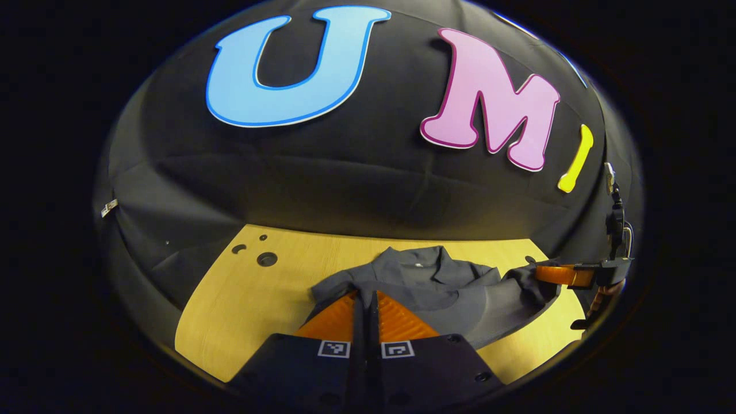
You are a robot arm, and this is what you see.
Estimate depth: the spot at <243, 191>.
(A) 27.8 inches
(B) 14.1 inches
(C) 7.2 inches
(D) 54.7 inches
B
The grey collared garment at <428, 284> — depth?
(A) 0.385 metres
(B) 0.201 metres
A
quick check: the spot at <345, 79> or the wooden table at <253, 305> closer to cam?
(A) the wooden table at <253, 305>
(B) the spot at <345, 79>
B
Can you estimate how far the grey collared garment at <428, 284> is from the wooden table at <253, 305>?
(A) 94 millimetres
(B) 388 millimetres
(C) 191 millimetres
B
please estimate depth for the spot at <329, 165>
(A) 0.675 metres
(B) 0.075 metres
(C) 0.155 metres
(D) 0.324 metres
D
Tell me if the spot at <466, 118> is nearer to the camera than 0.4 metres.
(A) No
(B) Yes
B
